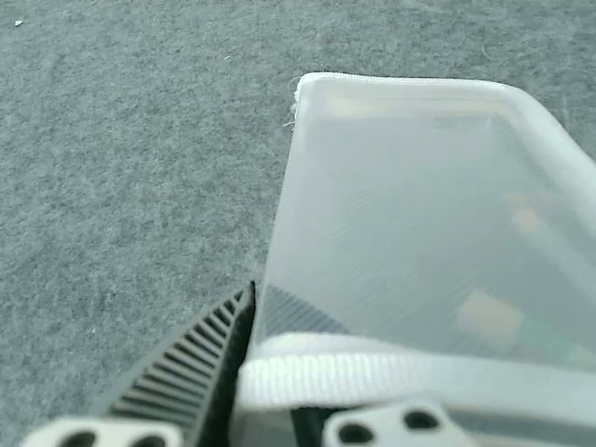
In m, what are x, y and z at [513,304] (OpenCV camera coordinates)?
(0.083, 0.031, 0.163)

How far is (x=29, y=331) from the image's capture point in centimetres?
24.3

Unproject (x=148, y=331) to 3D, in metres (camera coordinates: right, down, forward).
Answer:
(-0.081, 0.058, 0.228)

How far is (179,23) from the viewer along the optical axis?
14.71 inches

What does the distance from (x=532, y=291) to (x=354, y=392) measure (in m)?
0.127

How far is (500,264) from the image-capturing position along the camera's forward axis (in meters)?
0.172

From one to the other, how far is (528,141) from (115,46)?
345 millimetres

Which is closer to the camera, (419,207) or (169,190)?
(419,207)

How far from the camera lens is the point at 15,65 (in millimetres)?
392

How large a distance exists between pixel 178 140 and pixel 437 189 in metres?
0.189

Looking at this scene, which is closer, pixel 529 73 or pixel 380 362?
pixel 380 362

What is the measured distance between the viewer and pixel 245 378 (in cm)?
7.9

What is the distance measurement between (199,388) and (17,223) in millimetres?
282

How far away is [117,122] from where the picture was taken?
1.055ft

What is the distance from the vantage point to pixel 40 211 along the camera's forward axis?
290 millimetres

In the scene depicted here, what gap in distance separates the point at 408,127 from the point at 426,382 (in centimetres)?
16.1

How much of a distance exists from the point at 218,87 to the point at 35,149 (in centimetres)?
14.9

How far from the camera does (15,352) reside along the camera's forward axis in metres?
0.238

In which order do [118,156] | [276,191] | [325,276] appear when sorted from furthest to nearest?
[118,156]
[276,191]
[325,276]

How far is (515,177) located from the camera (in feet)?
0.627

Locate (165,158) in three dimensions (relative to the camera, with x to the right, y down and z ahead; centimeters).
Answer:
(-9.3, -4.6, 29.2)

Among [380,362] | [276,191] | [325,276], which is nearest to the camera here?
[380,362]

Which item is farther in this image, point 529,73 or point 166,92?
point 166,92
